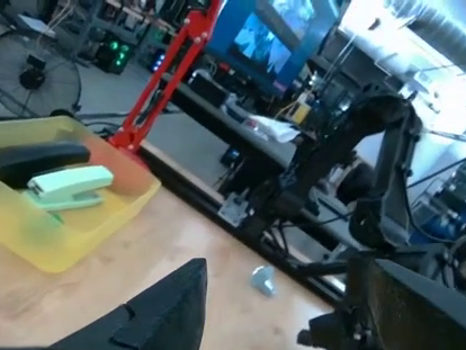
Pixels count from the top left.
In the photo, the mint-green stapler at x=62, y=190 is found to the left of the gripper.
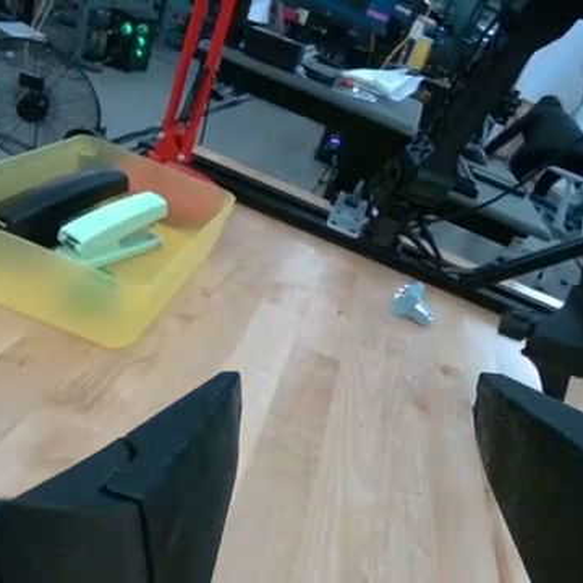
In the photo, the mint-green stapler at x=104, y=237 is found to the left of the gripper.
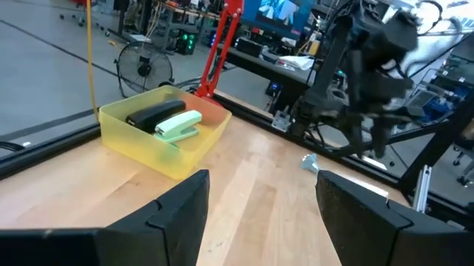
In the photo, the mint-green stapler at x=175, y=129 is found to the left of the gripper.
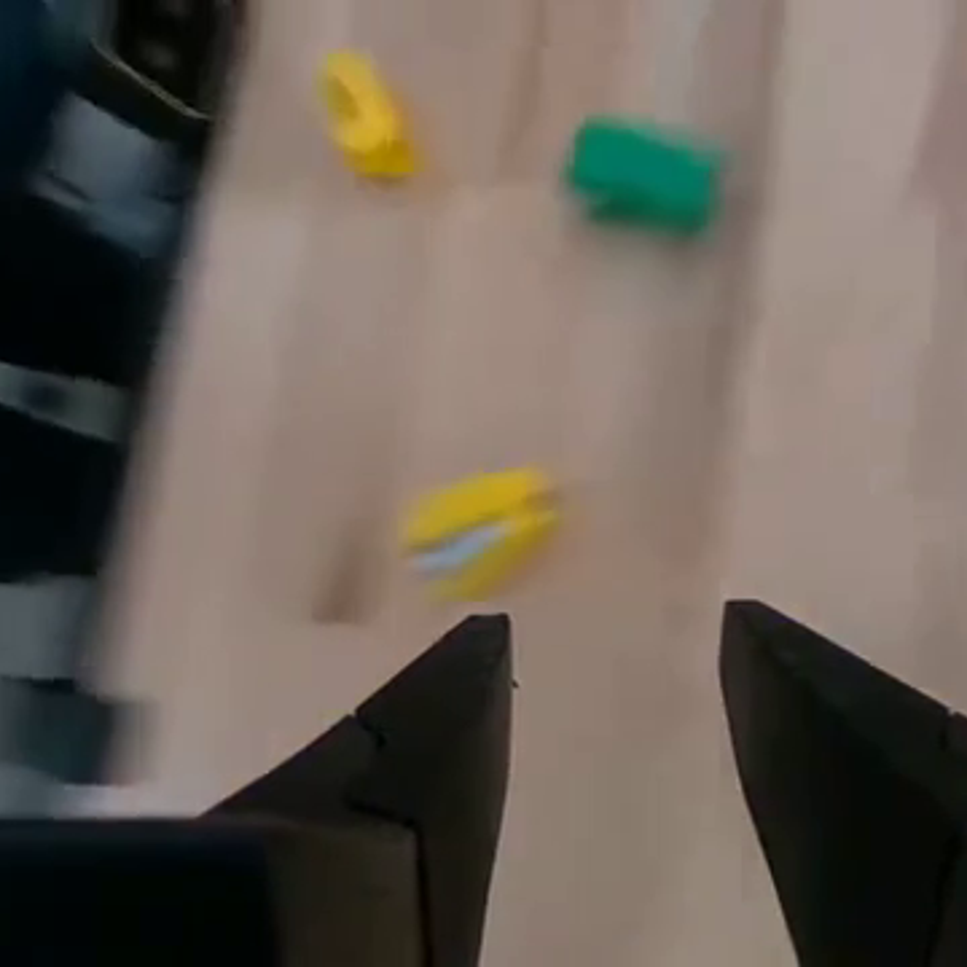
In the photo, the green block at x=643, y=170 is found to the right of the gripper.
